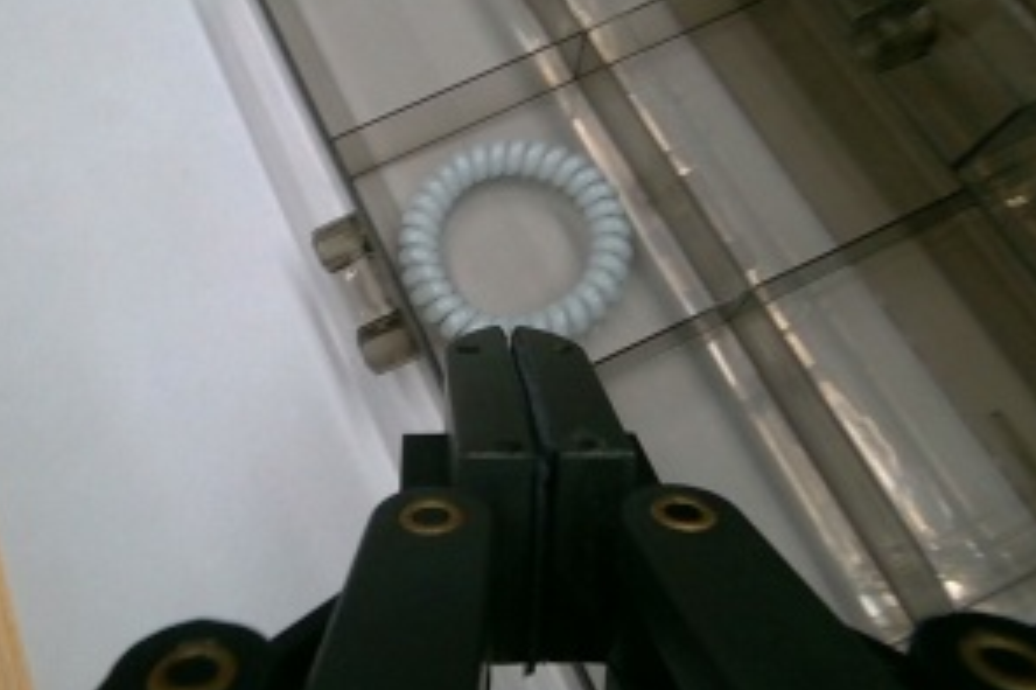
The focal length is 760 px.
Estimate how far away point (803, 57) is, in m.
0.193
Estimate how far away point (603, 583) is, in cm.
7.5
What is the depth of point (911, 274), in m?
0.173
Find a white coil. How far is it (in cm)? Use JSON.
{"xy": [523, 159], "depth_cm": 18.6}
